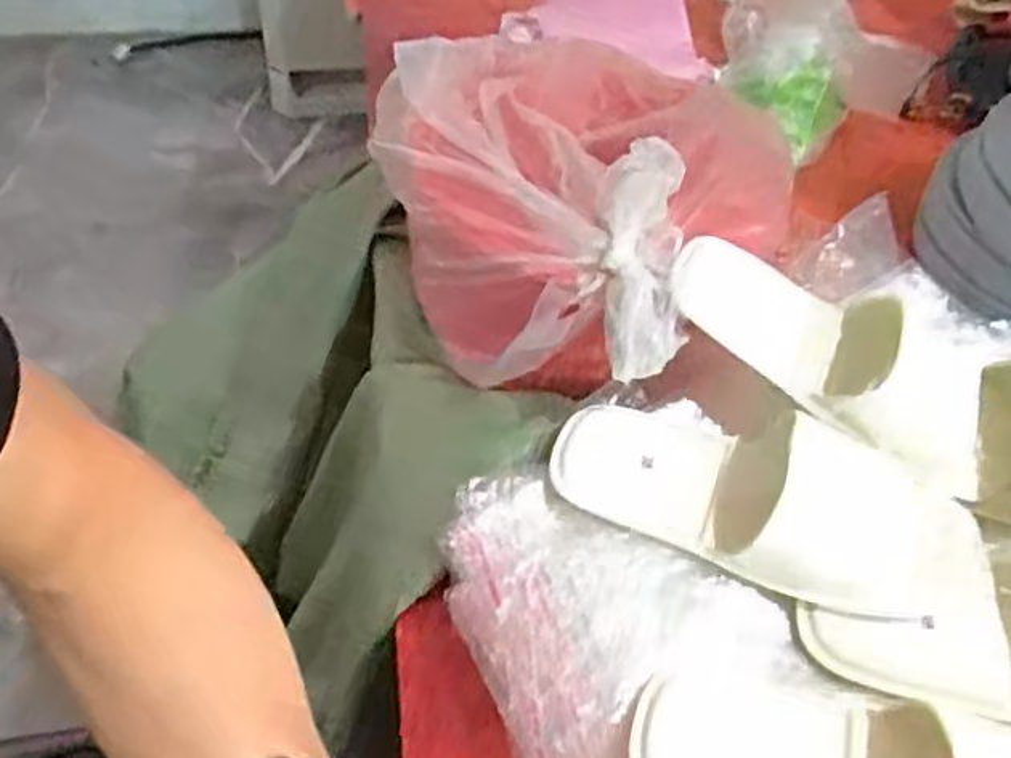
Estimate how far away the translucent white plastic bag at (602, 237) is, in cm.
68.9
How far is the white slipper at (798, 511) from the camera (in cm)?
52.2
